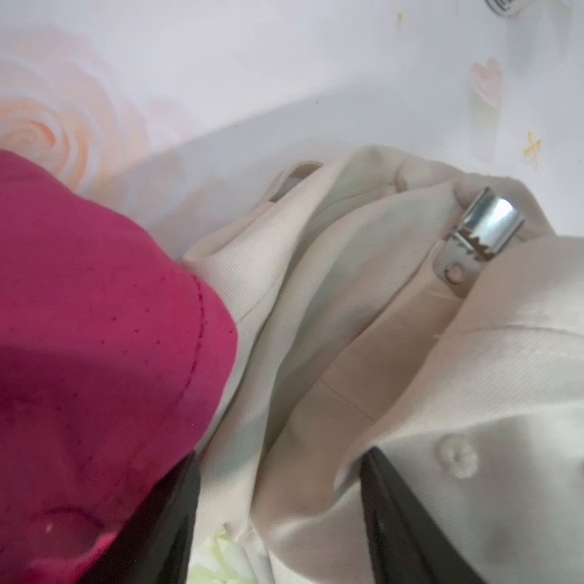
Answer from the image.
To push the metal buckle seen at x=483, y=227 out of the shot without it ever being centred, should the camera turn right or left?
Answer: left
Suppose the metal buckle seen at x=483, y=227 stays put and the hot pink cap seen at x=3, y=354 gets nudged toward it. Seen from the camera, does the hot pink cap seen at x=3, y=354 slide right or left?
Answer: right
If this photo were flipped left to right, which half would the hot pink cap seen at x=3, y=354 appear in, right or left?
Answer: right
